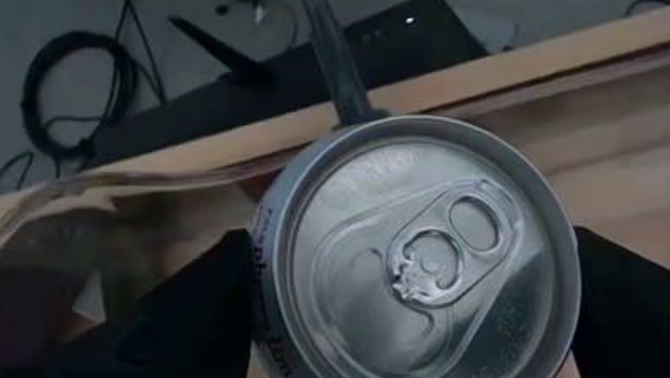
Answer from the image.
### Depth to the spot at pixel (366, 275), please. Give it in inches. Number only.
3.6

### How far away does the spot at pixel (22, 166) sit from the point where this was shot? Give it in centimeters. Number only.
117.1

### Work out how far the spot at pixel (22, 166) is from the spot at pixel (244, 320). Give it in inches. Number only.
49.9

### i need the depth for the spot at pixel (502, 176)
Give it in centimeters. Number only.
9.6

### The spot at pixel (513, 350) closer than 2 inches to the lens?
no

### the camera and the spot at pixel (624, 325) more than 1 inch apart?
yes

